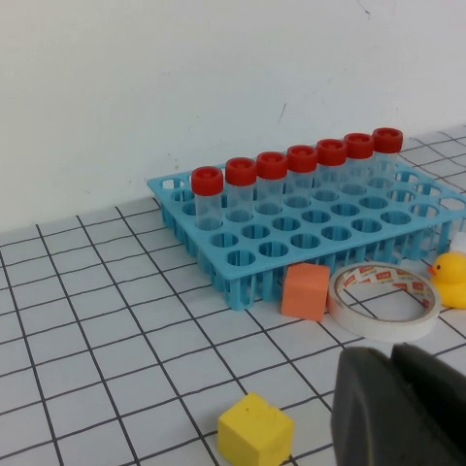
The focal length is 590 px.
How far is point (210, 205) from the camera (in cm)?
53.9
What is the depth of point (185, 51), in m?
0.630
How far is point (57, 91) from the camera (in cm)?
59.3
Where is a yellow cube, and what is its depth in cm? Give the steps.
Location: (257, 429)
Opposite edges: (217, 429), (293, 429)
Size in pixels = 293 - 217 = 76 px
True size ≈ 4.7 cm
Distance = focal length * true size / size in pixels = 590 * 4.7 / 76 = 36.5 cm
